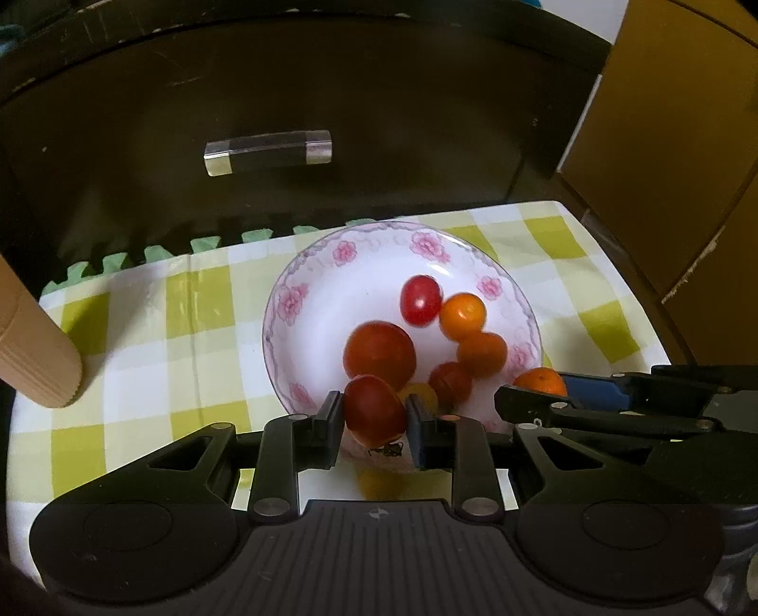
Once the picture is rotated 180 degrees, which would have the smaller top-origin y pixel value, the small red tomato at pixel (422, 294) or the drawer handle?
the small red tomato

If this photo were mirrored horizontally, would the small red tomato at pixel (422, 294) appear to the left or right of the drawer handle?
left

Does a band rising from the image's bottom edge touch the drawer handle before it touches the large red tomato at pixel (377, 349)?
no

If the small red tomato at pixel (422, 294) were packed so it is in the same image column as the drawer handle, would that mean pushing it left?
yes

